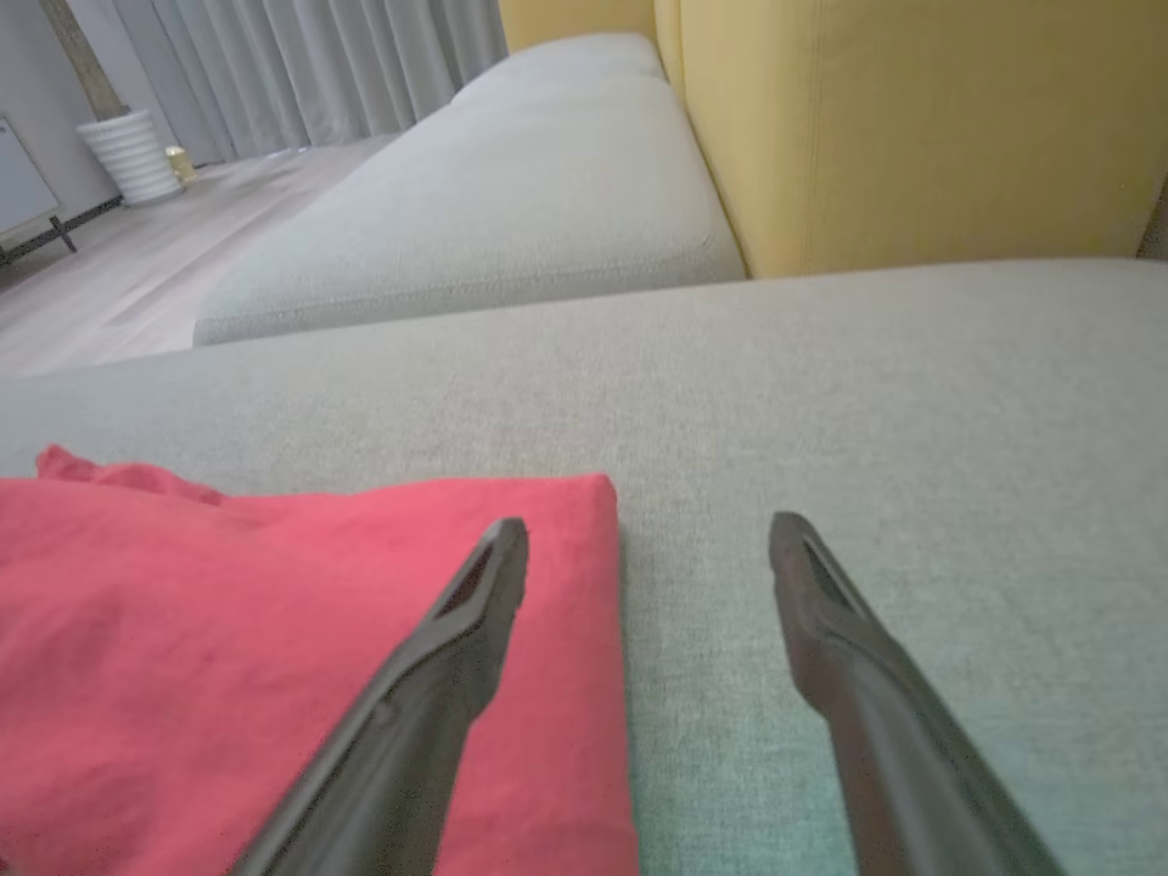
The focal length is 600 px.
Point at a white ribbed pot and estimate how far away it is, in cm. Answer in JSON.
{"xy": [133, 151], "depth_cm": 265.9}
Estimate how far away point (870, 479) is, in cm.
21.9
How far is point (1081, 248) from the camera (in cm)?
47.4
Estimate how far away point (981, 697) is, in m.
0.157
